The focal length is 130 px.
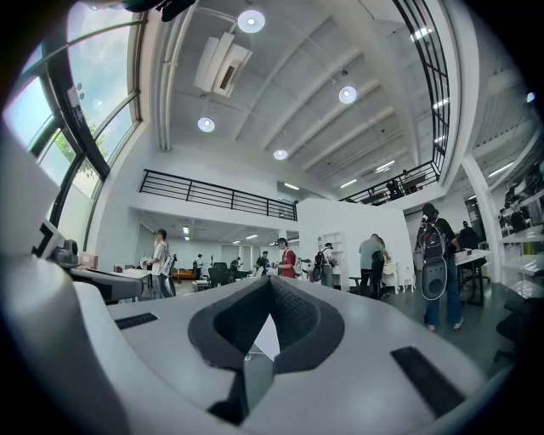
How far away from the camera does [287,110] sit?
410.5 cm

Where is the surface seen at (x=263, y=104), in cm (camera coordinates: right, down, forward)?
(-35.7, -408.7, 389.7)

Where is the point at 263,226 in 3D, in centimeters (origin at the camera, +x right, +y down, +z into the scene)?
(-36.0, 42.3, 475.5)

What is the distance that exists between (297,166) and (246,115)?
4.072 meters

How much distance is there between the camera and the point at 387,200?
4.198 meters

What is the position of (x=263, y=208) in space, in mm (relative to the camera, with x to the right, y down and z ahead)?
(-362, -269, 5255)

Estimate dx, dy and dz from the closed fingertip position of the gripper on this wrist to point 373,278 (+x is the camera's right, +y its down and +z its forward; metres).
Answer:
(1.733, 1.030, 1.630)

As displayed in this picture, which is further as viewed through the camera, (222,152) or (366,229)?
(222,152)

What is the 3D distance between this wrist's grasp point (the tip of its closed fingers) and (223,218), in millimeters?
4222

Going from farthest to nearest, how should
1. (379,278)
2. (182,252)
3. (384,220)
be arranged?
(182,252)
(384,220)
(379,278)

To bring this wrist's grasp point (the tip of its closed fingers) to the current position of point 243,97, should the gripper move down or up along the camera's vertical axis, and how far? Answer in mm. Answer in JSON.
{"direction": "up", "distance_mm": 4074}

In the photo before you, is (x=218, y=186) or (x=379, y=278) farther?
(x=218, y=186)

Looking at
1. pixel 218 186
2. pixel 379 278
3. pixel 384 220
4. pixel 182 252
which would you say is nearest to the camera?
pixel 379 278

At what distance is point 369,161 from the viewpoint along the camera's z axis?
6012 millimetres

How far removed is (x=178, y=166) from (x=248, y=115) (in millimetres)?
3269

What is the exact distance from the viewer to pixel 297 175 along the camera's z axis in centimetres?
696.1

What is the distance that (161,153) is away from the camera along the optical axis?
346.8cm

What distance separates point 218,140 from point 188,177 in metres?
2.164

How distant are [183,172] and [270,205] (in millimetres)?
3639

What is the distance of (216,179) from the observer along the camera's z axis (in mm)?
4485

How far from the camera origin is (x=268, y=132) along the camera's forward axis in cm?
505.9

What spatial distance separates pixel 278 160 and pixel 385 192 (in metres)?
5.246

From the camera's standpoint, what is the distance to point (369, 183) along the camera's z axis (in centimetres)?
695.4

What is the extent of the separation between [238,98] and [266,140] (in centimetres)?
220.5

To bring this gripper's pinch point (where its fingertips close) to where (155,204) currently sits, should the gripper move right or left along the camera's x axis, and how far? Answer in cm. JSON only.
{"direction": "left", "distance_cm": 338.5}

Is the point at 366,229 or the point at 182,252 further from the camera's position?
the point at 182,252

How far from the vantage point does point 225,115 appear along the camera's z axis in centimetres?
400.5
